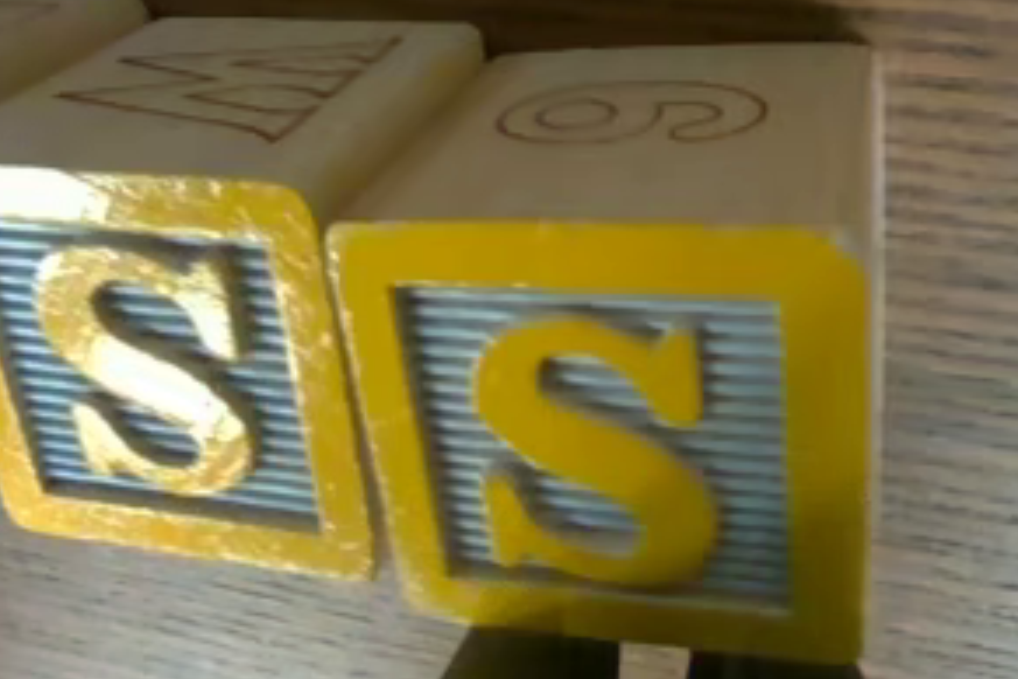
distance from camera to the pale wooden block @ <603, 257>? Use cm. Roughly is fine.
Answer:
Roughly 6 centimetres.
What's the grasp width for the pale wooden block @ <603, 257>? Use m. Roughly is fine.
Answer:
Roughly 0.03 metres.
